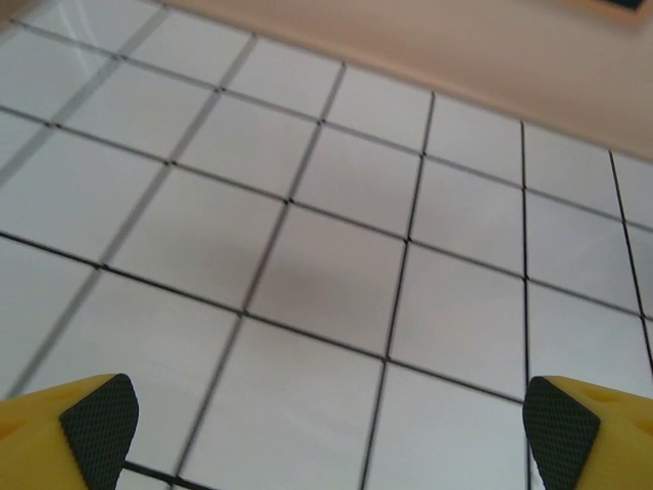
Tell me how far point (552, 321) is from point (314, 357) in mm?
186

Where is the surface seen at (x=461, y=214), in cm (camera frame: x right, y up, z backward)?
(11.7, 2.8, -34.6)

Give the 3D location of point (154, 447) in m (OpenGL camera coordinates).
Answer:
(-0.093, -0.109, -0.219)

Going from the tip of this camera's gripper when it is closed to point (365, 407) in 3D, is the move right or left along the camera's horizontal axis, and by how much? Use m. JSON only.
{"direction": "right", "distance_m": 0.024}

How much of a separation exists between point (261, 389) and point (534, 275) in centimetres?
23.2

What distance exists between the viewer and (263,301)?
27.4cm

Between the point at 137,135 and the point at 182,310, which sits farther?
the point at 137,135

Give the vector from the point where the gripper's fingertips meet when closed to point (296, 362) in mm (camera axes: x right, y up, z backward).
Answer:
(-19, -39, -163)

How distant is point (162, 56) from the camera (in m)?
0.39

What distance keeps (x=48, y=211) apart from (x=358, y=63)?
1.072ft

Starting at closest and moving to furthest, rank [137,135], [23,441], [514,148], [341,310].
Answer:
[23,441], [341,310], [137,135], [514,148]

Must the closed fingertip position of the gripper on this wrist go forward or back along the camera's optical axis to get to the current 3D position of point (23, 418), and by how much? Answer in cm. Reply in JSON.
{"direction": "back", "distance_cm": 2.3}

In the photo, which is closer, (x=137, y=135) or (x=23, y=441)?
(x=23, y=441)

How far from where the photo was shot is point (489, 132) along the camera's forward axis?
0.41 meters

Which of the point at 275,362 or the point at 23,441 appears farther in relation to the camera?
the point at 275,362

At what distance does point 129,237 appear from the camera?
0.925 ft

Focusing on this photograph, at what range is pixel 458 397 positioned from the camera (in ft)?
0.86

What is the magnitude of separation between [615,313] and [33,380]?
408 millimetres

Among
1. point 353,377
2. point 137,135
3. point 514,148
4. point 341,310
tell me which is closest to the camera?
point 353,377

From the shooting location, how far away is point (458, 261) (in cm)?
31.9

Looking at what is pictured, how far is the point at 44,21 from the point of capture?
38.6 centimetres

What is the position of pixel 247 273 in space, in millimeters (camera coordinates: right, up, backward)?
(-54, -18, -283)

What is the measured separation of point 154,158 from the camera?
12.70 inches

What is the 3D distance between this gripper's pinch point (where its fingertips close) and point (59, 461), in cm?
5.3

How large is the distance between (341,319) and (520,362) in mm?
131

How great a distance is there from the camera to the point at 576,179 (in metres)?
0.40

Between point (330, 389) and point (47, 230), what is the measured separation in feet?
0.72
